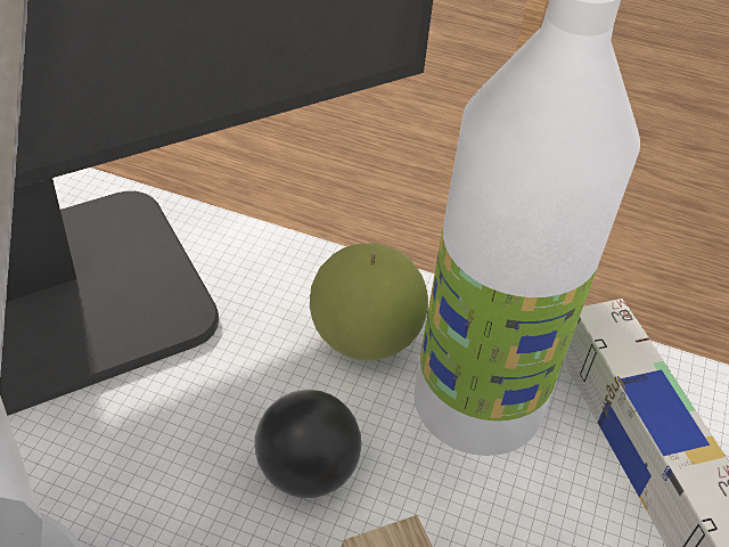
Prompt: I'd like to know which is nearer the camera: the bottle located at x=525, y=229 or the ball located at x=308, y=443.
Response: The bottle, I think.

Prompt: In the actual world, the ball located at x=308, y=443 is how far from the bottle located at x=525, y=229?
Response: That's roughly 17.9 centimetres.

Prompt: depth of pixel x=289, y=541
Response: Estimated at 55.5 centimetres.

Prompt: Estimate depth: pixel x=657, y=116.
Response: Close to 204.7 centimetres.

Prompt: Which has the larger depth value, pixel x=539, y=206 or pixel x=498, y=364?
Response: Probably pixel x=498, y=364.

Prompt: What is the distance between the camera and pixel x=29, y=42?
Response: Maybe 51.8 centimetres.

